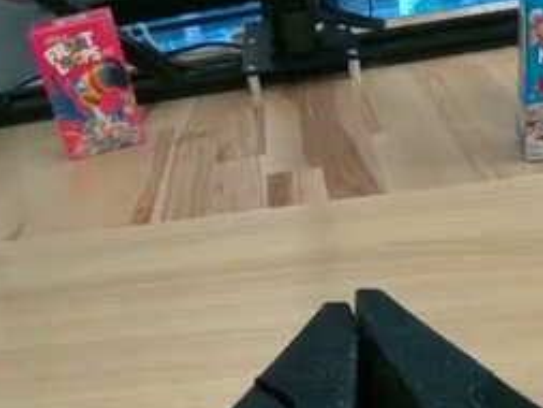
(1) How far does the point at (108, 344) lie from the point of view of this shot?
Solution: 32.1 cm
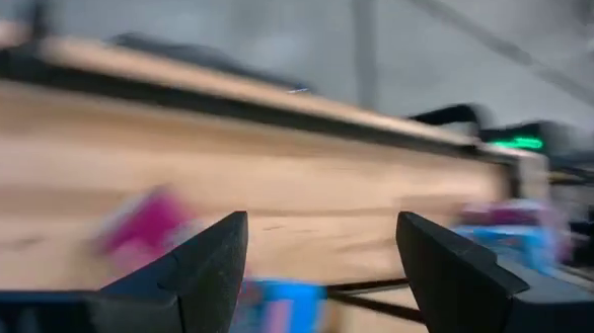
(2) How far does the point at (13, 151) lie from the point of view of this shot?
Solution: 23.5 cm
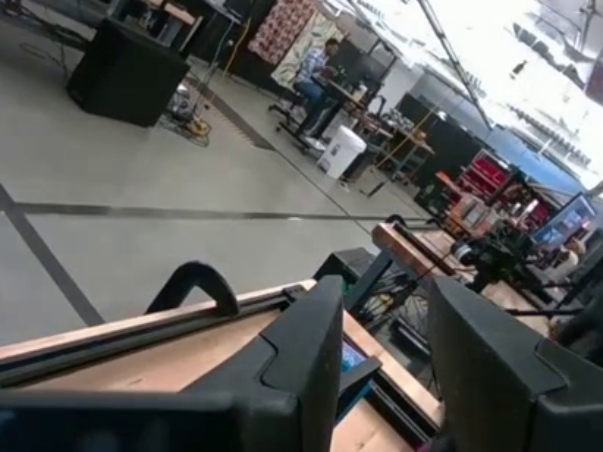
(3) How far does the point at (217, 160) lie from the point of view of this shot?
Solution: 423.9 cm
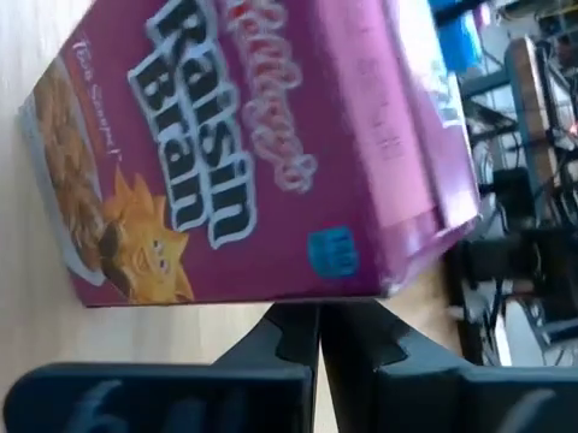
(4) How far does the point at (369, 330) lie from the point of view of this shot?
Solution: 7.0 cm
